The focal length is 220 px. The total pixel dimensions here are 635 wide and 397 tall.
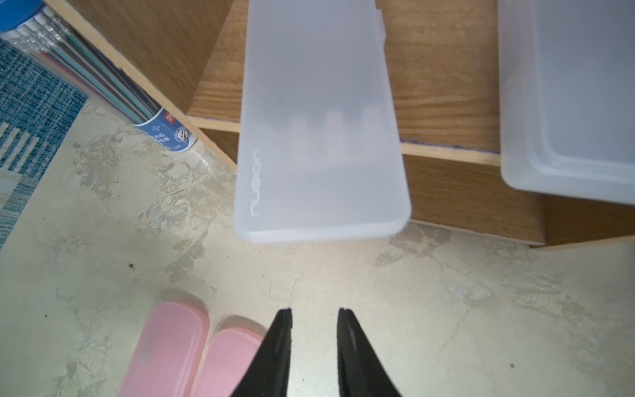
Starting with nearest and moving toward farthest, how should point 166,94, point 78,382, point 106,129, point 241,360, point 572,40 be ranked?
point 572,40, point 166,94, point 241,360, point 78,382, point 106,129

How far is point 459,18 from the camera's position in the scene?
13.2 centimetres

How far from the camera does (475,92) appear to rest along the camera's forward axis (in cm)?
11.8

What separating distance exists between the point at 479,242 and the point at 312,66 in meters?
0.26

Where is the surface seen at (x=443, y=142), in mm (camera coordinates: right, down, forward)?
(66, -27, 114)

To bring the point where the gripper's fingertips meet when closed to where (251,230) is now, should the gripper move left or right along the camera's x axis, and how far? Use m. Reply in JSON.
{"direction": "left", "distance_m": 0.024}

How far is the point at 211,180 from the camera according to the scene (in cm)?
33.6

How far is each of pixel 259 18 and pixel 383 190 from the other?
109 millimetres

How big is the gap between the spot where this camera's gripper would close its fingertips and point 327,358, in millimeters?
188

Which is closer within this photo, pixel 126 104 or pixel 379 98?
pixel 379 98

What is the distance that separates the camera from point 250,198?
0.09m

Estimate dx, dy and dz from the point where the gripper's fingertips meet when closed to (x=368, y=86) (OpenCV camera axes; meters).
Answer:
(0.024, -0.097, 0.004)

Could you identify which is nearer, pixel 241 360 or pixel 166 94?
pixel 166 94

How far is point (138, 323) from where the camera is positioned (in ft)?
0.95

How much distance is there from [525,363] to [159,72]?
37.5 centimetres

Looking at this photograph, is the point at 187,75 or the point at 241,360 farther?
the point at 241,360

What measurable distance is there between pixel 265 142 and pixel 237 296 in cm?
24.2

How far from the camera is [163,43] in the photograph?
0.396 ft

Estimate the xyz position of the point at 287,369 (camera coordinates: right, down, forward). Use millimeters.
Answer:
(-10, 63, 88)

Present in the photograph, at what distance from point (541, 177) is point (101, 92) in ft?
1.22

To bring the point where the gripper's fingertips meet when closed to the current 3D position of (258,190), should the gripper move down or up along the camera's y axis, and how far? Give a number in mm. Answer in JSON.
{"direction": "up", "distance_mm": 53}

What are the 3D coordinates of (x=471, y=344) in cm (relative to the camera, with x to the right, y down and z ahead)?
(16.2, 14.1, 22.9)

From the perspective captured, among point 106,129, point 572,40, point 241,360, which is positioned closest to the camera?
point 572,40

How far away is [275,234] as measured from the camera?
8.3 cm

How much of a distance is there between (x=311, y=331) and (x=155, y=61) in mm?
263

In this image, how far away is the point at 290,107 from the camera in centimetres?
10.0

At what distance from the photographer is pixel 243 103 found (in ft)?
0.34
